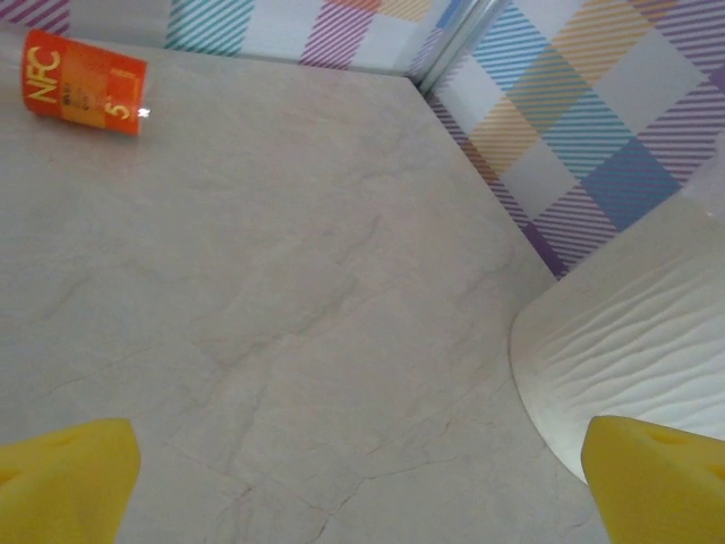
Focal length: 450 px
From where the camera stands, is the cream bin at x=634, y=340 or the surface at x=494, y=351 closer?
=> cream bin at x=634, y=340
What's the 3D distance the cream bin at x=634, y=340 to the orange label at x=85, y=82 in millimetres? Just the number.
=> 452
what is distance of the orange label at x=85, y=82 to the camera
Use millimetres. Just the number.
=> 318
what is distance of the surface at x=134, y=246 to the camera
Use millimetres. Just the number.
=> 324
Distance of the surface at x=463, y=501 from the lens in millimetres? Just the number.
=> 341
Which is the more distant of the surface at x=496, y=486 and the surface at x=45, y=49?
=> surface at x=496, y=486
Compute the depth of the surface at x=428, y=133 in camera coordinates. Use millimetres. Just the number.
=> 639
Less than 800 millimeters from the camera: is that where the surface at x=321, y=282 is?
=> Yes.
